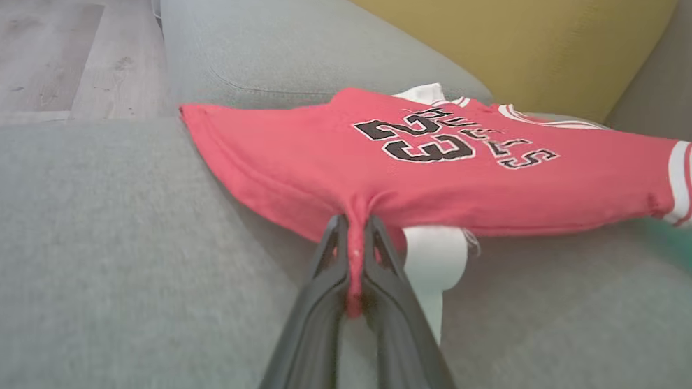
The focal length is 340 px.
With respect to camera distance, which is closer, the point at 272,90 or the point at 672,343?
the point at 672,343

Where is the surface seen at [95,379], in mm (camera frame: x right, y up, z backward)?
(-87, -64, -115)

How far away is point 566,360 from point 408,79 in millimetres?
510

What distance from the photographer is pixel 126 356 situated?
0.404 ft

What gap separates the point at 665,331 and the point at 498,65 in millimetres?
678

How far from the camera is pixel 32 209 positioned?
0.557 ft

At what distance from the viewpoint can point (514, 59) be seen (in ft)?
2.305

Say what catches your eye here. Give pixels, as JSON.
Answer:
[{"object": "red cloth", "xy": [466, 184]}]

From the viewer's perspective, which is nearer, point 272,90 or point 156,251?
point 156,251

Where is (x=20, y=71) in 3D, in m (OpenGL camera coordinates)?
(-1.039, 0.394, -1.068)

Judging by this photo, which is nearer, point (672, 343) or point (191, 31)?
point (672, 343)

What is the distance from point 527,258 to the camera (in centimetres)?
20.6

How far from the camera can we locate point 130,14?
173.2 cm

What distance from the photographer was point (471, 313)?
6.55 inches

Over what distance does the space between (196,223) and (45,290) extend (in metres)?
0.066

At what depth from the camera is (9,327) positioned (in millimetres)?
123

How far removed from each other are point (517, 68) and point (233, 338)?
76.3 cm

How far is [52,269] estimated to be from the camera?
0.145m
